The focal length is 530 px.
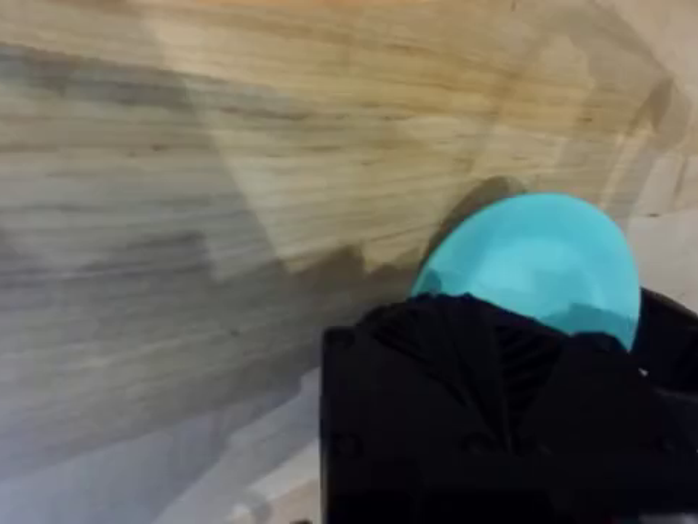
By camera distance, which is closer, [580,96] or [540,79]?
[540,79]

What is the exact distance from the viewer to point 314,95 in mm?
144

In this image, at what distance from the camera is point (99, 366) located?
121mm

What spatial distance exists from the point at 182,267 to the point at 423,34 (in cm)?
10.5

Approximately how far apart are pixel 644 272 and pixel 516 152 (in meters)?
0.277

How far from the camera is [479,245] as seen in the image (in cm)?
19.7

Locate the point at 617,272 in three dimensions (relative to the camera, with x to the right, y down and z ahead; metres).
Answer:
(0.103, 0.004, 0.213)

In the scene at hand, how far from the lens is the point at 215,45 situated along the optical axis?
4.67 inches

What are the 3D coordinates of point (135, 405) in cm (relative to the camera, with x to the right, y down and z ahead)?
(-5.5, 3.7, 13.2)

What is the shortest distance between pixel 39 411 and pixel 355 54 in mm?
122

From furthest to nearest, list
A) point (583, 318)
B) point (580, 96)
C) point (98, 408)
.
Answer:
point (580, 96) → point (583, 318) → point (98, 408)

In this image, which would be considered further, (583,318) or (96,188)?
(583,318)

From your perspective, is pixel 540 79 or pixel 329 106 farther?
pixel 540 79

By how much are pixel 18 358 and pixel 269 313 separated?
6.8 cm

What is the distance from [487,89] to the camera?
20.4 cm

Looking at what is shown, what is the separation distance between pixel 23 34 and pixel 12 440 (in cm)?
8.4

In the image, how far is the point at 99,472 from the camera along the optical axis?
0.130m

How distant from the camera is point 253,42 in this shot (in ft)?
0.412

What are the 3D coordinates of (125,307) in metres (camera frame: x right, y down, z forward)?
(-0.053, 0.011, 0.121)

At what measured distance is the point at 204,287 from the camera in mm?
136

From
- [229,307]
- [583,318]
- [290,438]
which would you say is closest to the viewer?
[229,307]

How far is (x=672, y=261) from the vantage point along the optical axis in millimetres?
508

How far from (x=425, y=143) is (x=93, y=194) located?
11.5 centimetres
